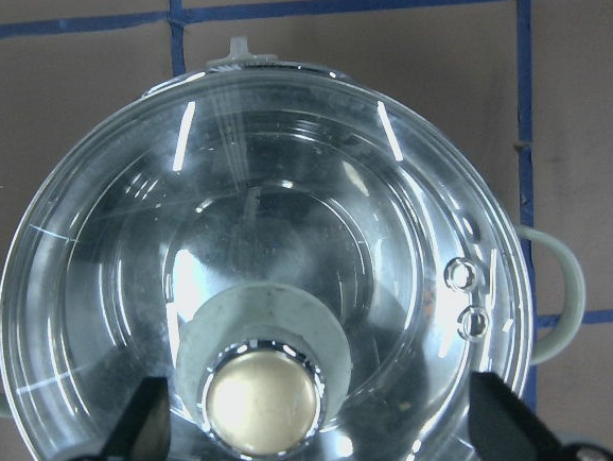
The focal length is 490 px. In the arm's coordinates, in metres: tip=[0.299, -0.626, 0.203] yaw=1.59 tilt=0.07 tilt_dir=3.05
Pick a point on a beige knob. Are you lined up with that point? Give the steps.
Beige knob: pixel (261, 404)
Where the gripper would land: (313, 376)
Error right in the picture ≈ -0.017 m
Error up in the picture ≈ -0.008 m
Picture right, in the arm's axes = (cos(yaw), sin(yaw)) = (cos(1.59), sin(1.59)) = (-0.019, 1.000)
Picture up, in the arm's axes = (-sin(yaw), cos(yaw)) = (-1.000, -0.019)
Move = error right * picture right + error up * picture up = -0.017 * (-0.019, 1.000) + (-0.008) * (-1.000, -0.019) = (0.008, -0.017) m
Target = tip + move = (0.299, -0.626) + (0.008, -0.017) = (0.307, -0.643) m
Distance to move = sqrt(0.008^2 + (-0.017)^2) = 0.019 m
Lined up (within 0.02 m)? 0.019 < 0.02, so yes
